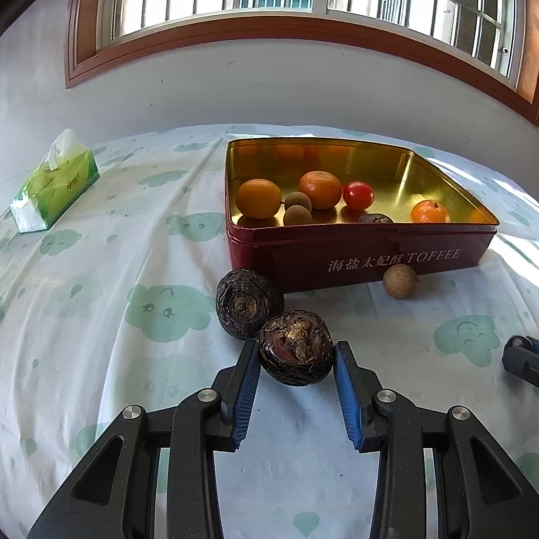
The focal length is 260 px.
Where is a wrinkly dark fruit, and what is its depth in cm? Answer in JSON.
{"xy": [295, 341], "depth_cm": 10.8}
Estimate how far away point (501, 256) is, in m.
0.225
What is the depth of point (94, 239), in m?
0.191
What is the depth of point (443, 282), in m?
0.187
